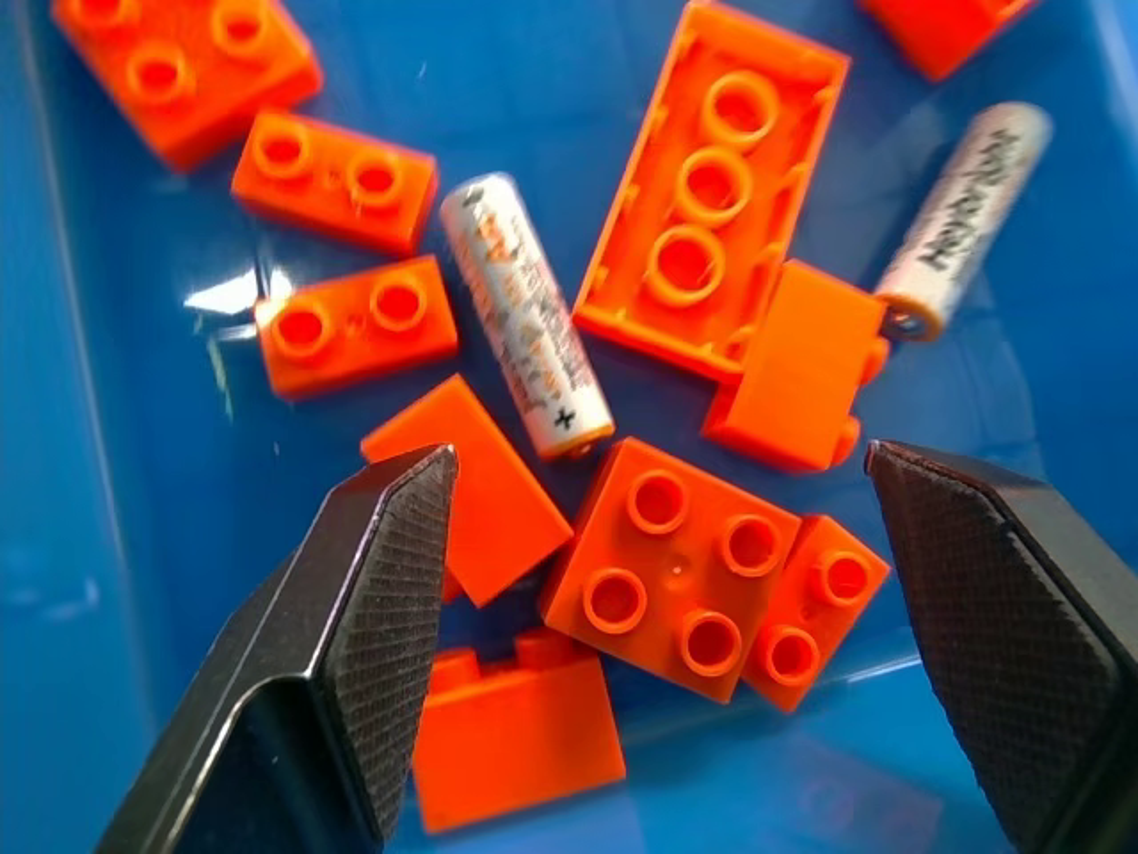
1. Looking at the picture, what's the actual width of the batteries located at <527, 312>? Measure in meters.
0.015 m.
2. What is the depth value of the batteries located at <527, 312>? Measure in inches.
4.8 in.
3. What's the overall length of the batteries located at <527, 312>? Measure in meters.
0.051 m.
